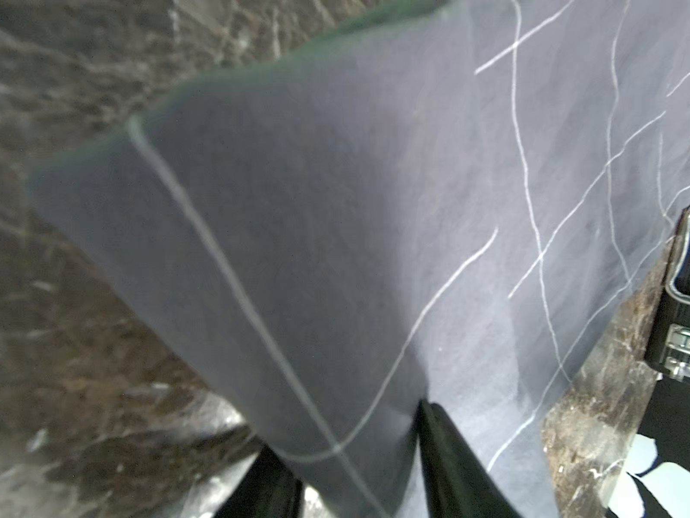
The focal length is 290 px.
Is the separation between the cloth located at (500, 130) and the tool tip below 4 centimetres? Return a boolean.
false
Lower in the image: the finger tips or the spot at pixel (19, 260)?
the finger tips
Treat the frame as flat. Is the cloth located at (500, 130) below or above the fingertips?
above
